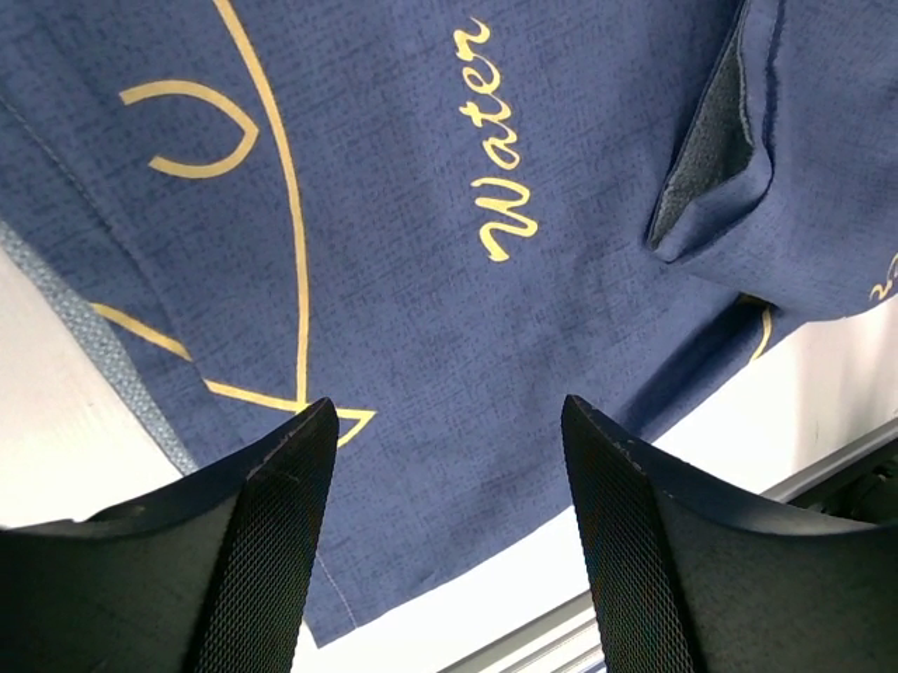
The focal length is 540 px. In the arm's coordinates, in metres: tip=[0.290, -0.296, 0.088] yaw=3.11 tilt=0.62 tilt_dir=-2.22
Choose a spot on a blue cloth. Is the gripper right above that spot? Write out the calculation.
Blue cloth: pixel (446, 216)
Going straight down, the gripper lands at: (375, 319)
Gap right in the image ≈ 0.030 m
Gap up in the image ≈ 0.038 m
Image right, in the arm's axes = (cos(yaw), sin(yaw)) = (cos(3.11), sin(3.11)) = (-1.000, 0.032)
Image up, in the arm's axes = (-sin(yaw), cos(yaw)) = (-0.032, -1.000)
Move = gap right × image right + gap up × image up = 0.030 × (-1.000, 0.032) + 0.038 × (-0.032, -1.000) = (-0.031, -0.037) m
New position = tip + move = (0.290, -0.296) + (-0.031, -0.037) = (0.259, -0.333) m
Length of the move = √((-0.031)² + (-0.037)²) = 0.048 m
Lined up (within 0.02 m)? 0.048 ≥ 0.02, so no
